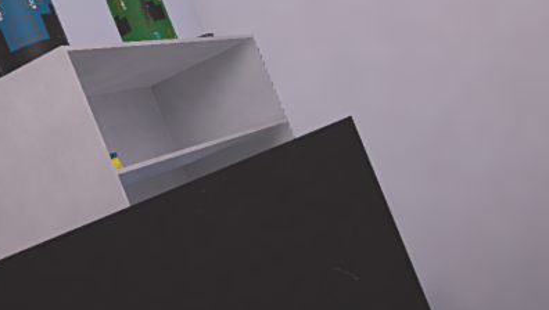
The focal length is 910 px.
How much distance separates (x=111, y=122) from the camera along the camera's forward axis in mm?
1330

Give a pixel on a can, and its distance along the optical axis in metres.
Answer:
(140, 13), 1.247 metres

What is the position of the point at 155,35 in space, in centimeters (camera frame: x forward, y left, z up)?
(124.8, 16.3, 16.5)

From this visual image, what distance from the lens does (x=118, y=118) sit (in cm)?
135.0

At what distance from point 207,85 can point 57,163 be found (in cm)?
50.3

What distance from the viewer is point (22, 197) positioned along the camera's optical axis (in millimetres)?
979

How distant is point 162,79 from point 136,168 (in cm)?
49.4

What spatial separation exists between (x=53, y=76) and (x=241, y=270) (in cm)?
48.1

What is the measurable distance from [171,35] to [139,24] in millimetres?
47

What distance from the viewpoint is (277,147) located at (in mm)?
533

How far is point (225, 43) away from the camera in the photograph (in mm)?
1338

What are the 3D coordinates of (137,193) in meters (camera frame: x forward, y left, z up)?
(1.323, 0.200, -0.056)

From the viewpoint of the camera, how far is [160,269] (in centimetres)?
53.9

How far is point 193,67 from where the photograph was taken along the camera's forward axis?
143.3 centimetres

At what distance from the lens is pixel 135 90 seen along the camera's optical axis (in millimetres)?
1421
